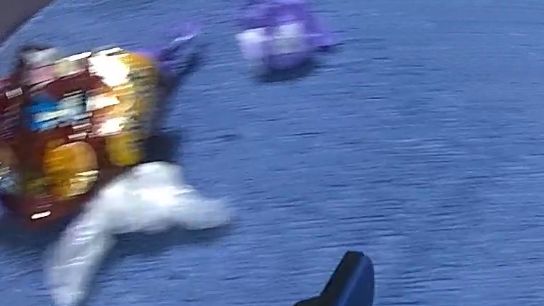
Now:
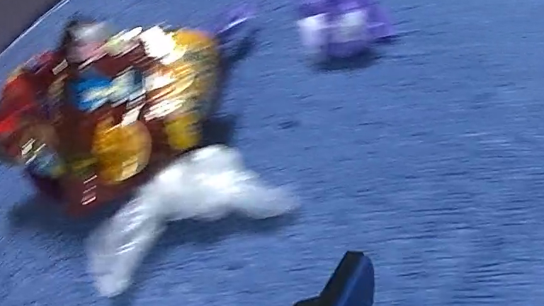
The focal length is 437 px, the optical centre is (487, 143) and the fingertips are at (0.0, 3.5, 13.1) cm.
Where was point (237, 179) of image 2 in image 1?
[176, 193]
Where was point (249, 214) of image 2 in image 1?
[189, 227]
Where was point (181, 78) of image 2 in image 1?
[124, 98]
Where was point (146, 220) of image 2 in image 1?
[96, 235]
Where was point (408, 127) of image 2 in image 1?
[343, 136]
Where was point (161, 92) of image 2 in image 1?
[104, 111]
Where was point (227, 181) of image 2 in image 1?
[166, 196]
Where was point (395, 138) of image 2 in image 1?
[330, 147]
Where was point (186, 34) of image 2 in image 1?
[130, 55]
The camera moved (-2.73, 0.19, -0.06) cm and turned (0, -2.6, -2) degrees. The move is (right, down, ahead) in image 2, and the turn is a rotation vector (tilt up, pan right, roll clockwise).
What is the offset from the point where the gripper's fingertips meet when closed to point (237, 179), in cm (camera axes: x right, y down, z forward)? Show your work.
Same point in image 1: (176, 193)
Lens distortion: too large to triangulate
Depth by eye ≈ 17.7 cm
Right of the camera ≈ -11.5 cm
Down from the camera ≈ 1.7 cm
From the fingertips = (right, down, depth) - fingertips = (-11.5, 1.7, 17.7) - (0.0, 3.5, 13.1) = (-11.5, -1.8, 4.6) cm
If I closed now, would that point be between the fingertips? no
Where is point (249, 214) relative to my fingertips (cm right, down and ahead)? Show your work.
Same point in image 1: (189, 227)
Lens distortion: too large to triangulate
Depth by eye ≈ 18.0 cm
Right of the camera ≈ -11.1 cm
Down from the camera ≈ 3.4 cm
From the fingertips = (right, down, depth) - fingertips = (-11.1, 3.4, 18.0) - (0.0, 3.5, 13.1) = (-11.1, -0.1, 4.9) cm
If I closed now, would that point be between the fingertips? no
